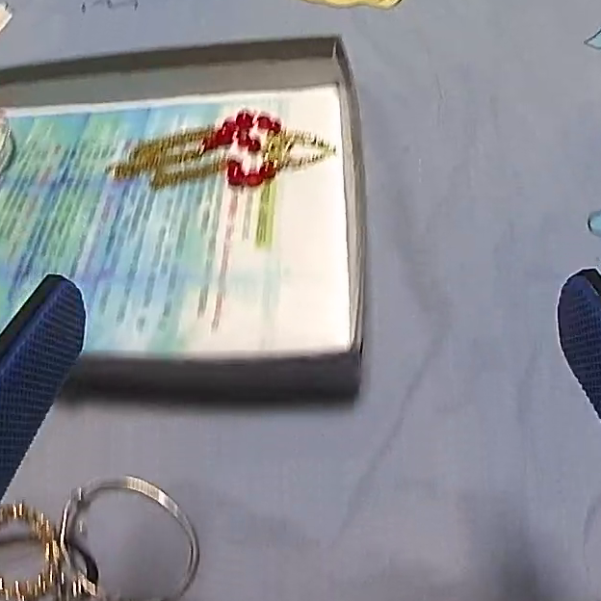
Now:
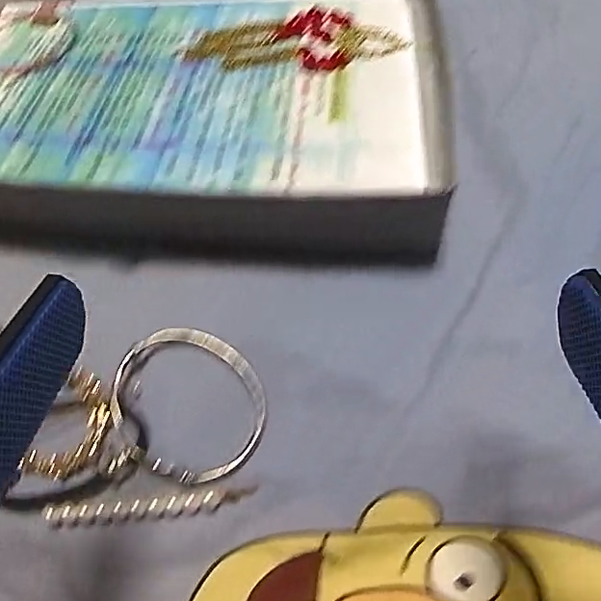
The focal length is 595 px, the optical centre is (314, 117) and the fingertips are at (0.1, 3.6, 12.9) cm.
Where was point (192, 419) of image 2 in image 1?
[133, 555]
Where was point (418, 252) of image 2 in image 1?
[340, 389]
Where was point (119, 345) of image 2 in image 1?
[65, 487]
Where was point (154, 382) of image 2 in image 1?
[97, 524]
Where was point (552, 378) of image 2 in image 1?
[469, 512]
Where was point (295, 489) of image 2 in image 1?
out of view
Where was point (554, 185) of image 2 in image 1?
[484, 300]
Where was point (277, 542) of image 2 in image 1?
out of view
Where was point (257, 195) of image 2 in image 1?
[184, 337]
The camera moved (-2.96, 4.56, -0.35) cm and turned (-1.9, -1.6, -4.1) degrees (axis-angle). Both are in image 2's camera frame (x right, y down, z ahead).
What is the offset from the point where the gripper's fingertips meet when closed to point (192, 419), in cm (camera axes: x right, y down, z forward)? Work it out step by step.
Same point in image 1: (133, 555)
Lens distortion: too large to triangulate
Estimated depth ≈ 16.7 cm
Right of the camera ≈ -3.8 cm
Down from the camera ≈ 9.5 cm
Offset = (right, down, depth) − fingertips = (-3.8, 9.5, 16.7) − (0.1, 3.6, 12.9) = (-3.9, 5.9, 3.8) cm
Between the fingers? no
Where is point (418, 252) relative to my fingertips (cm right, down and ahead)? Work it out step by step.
Same point in image 1: (340, 389)
Lens distortion: too large to triangulate
Estimated depth ≈ 20.6 cm
Right of the camera ≈ 3.7 cm
Down from the camera ≈ 4.8 cm
Offset = (right, down, depth) − fingertips = (3.7, 4.8, 20.6) − (0.1, 3.6, 12.9) = (3.6, 1.2, 7.7) cm
Between the fingers? no
